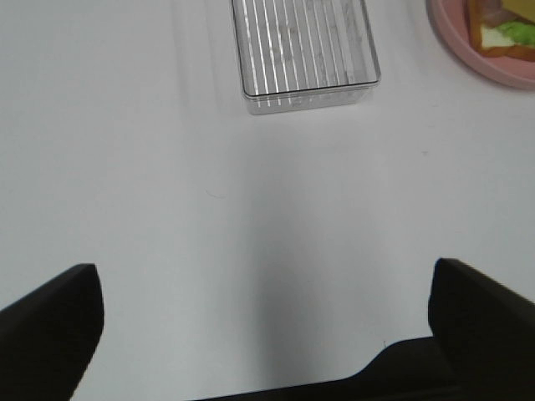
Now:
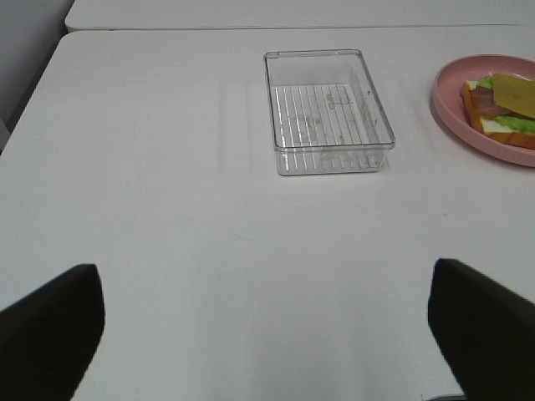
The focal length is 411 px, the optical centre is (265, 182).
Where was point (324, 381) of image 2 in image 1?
[301, 339]
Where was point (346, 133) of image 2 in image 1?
[326, 49]
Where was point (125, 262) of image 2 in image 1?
[97, 235]
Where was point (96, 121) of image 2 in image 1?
[24, 47]
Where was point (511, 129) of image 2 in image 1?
[512, 42]
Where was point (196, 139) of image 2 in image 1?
[151, 68]
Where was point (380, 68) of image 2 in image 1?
out of view
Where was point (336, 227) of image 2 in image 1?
[313, 177]
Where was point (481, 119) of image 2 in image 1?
[482, 29]
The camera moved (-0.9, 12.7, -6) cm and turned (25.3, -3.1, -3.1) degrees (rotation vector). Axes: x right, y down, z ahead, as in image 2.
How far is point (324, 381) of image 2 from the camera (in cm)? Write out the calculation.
Same point in image 1: (301, 339)
Lens distortion: small
Corrected for the turn = (301, 339) rotated by (-25.3, 3.1, 3.1) degrees = (323, 617)
Disparity in y = 617 − 381 = 236 px
Pixels from centre = 617 − 182 = 435 px
Depth = (focal length × move down − pixels from centre × move ahead) / disparity = (411 × 12.7 − 435 × (-6)) / 236 = (5219.7 − (-2610)) / 236 = 7829.7 / 236 = 33.2 cm
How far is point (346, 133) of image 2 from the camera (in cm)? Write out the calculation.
Same point in image 1: (326, 49)
Lens distortion: small
Corrected for the turn = (326, 49) rotated by (-25.3, 3.1, 3.1) degrees = (348, 239)
Disparity in y = 239 − 133 = 106 px
Pixels from centre = 239 − 182 = 57 px
Depth = (focal length × move down − pixels from centre × move ahead) / disparity = (411 × 12.7 − 57 × (-6)) / 106 = (5219.7 − (-342)) / 106 = 5561.7 / 106 = 52.5 cm
